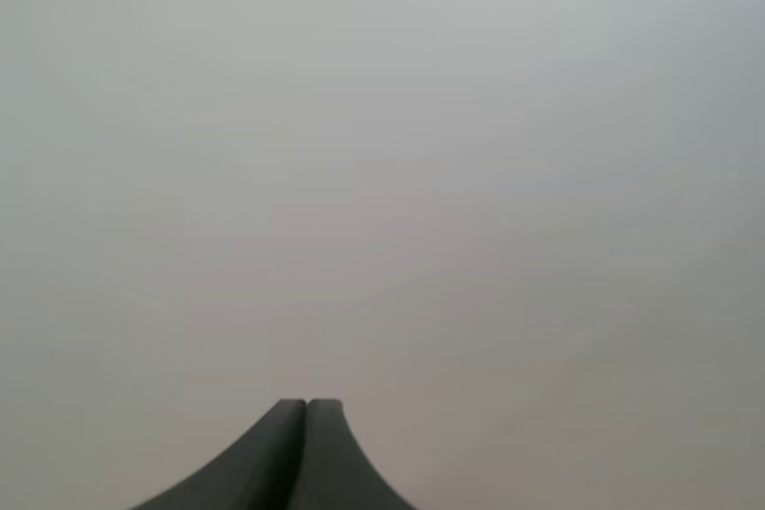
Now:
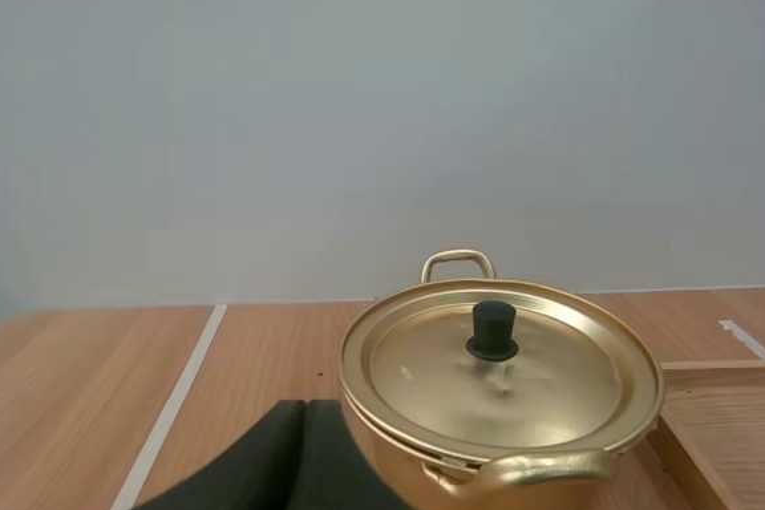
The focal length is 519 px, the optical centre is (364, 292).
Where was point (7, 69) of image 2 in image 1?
[23, 459]
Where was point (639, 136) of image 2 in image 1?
[561, 477]
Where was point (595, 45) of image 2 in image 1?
[513, 417]
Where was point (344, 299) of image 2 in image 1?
out of view
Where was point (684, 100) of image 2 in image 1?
[591, 449]
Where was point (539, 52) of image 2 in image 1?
[470, 425]
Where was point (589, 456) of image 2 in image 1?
out of view
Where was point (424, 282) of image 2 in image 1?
out of view
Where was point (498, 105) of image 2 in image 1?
[442, 463]
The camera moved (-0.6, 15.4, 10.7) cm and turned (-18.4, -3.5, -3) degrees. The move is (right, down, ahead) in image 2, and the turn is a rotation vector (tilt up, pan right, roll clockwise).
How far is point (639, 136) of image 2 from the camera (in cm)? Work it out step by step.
Match in image 1: (561, 477)
Lens distortion: small
Corrected for the turn = (561, 477) rotated by (18.4, 3.5, 3) degrees = (579, 316)
Shift in y = 316 - 136 = 180 px
Pixels from centre = 316 - 292 = 24 px
Depth = (focal length * move down - pixels from centre * move ahead) / shift = (519 * 15.4 - 24 * 10.7) / 180 = (7992.6 - 256.8) / 180 = 7735.8 / 180 = 43.0 cm
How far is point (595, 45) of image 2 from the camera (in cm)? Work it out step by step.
Match in image 1: (513, 417)
Lens distortion: small
Corrected for the turn = (513, 417) rotated by (18.4, 3.5, 3) degrees = (541, 257)
Shift in y = 257 - 45 = 212 px
Pixels from centre = 257 - 292 = -35 px
Depth = (focal length * move down - pixels from centre * move ahead) / shift = (519 * 15.4 - (-35) * 10.7) / 212 = (7992.6 - (-374.5)) / 212 = 8367.1 / 212 = 39.5 cm
